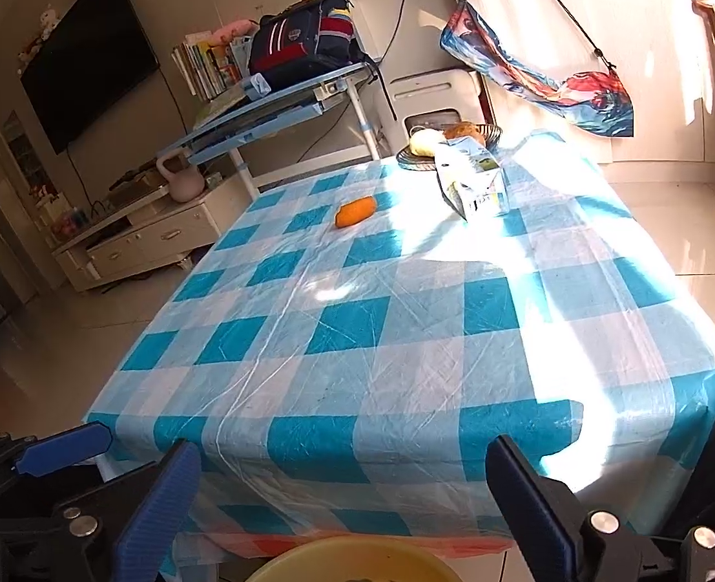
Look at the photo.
How long would a straight line from the spot at pixel (346, 26) to the spot at pixel (314, 154) be? Answer in centimetres. Answer in a sentence.
=> The spot at pixel (314, 154) lies at a distance from the spot at pixel (346, 26) of about 68.2 centimetres.
What is the distance between the camera and the spot at pixel (346, 26)? Answer in centimetres. Answer in a sentence.
=> The spot at pixel (346, 26) sits 102.5 centimetres from the camera.
How far from the camera would you say the spot at pixel (246, 507) is? Answer in centimetres. Answer in a sentence.
=> In camera coordinates, the spot at pixel (246, 507) has a depth of 27.8 centimetres.
Compare the depth of the spot at pixel (482, 409) and the spot at pixel (218, 441). Which is farther? Answer in a sentence.
=> Of the spot at pixel (482, 409) and the spot at pixel (218, 441), the more remote from the camera is the spot at pixel (218, 441).
Which is farther away in this picture, the spot at pixel (314, 154) or the spot at pixel (624, 171)? Answer in a sentence.
=> Of the pair the spot at pixel (314, 154) and the spot at pixel (624, 171), the one farther out is the spot at pixel (314, 154).
Work out how far the spot at pixel (303, 459) is from the camera's viewpoint. Answer in centimetres. Answer in a sentence.
=> The range from the camera to the spot at pixel (303, 459) is 20.3 centimetres.
how far between the spot at pixel (482, 409) and the spot at pixel (624, 171)
Answer in centimetres. Answer in a sentence.
=> The spot at pixel (482, 409) and the spot at pixel (624, 171) sit about 135.2 centimetres from each other.
